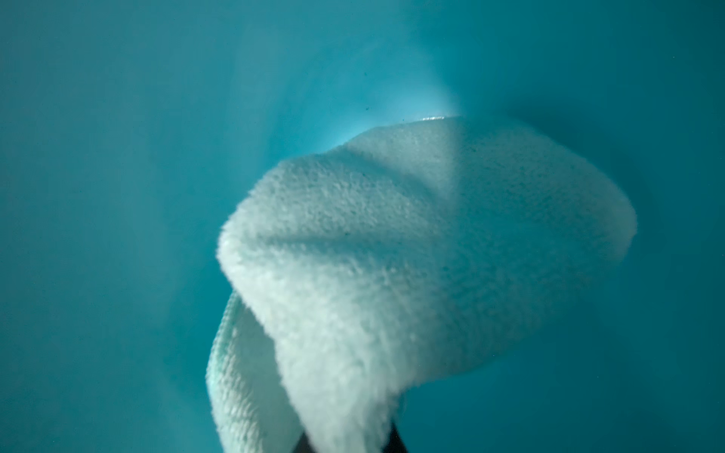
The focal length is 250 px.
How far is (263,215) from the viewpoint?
73 mm

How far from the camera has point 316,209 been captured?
74 millimetres

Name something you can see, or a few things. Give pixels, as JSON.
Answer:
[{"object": "cloth", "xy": [392, 274]}]

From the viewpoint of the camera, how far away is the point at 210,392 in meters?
0.091

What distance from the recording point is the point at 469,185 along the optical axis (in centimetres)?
9.3

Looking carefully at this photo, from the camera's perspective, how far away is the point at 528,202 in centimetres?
9.0

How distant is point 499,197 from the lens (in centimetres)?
9.1

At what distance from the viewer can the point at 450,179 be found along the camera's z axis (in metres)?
0.094
